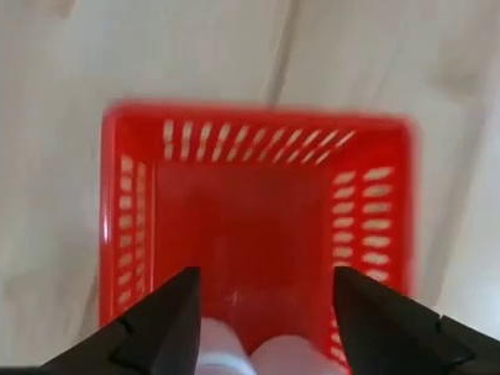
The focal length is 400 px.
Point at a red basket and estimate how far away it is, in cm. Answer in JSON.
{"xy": [258, 195], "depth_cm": 19.3}
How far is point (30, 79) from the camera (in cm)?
17.9
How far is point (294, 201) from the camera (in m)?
0.20
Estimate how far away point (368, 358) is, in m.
0.09
